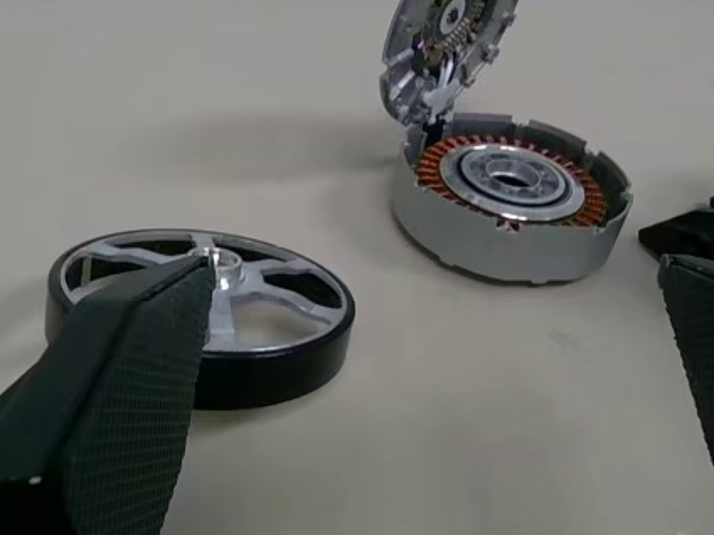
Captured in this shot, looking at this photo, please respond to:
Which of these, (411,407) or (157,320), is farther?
(411,407)

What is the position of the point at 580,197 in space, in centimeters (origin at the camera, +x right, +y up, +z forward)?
(8.7, 2.7, 25.4)

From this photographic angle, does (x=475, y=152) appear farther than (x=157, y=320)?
Yes

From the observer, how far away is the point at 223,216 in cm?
26.6

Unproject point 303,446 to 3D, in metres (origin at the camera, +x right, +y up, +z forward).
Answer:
(-0.013, -0.046, 0.177)

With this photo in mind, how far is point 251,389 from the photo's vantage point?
0.17 m

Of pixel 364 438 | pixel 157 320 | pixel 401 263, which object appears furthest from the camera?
pixel 401 263

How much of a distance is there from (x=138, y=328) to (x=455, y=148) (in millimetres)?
218

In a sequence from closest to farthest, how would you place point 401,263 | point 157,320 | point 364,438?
point 157,320, point 364,438, point 401,263

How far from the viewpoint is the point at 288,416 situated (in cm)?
18.4

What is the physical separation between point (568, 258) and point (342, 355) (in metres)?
0.10

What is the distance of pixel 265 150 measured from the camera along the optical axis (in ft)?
1.01

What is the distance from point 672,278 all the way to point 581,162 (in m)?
0.19

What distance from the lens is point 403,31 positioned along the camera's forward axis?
224mm

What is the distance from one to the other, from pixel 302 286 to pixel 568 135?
149mm

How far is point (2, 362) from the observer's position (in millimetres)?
194

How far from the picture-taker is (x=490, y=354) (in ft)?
0.71

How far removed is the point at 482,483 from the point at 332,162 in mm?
175

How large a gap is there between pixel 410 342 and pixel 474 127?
0.12 meters

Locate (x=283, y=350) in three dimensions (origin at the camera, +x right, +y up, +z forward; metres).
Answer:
(-0.018, -0.020, 0.166)

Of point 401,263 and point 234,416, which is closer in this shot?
point 234,416

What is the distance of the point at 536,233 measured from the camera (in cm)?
23.1

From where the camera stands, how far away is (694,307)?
0.300 ft
